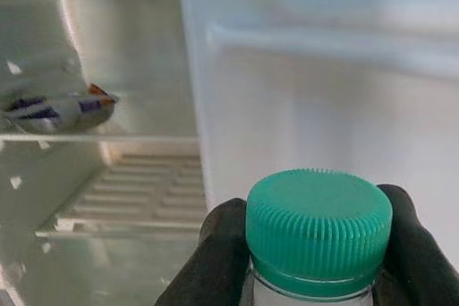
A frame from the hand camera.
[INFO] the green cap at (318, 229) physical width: 0.03 m
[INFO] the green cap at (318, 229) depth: 0.07 m
